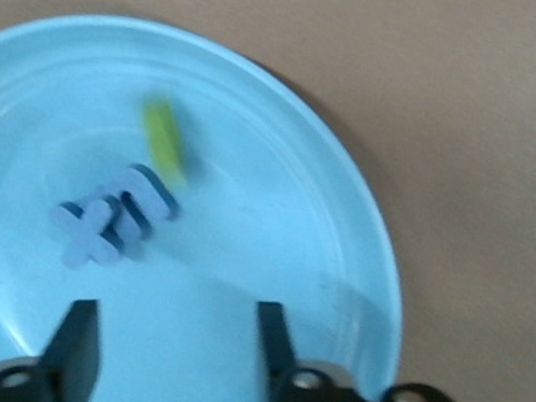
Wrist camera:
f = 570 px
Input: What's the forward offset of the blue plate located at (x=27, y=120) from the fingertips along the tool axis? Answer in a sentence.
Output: The approach depth from the fingertips to the blue plate located at (x=27, y=120) is about 5.1 centimetres.
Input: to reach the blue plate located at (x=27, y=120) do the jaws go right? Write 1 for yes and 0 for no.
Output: 0
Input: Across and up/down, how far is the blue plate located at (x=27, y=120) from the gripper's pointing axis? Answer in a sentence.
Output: Aligning the claw with the blue plate located at (x=27, y=120) in the end effector's frame takes 5.7 centimetres left and 6.4 centimetres up.
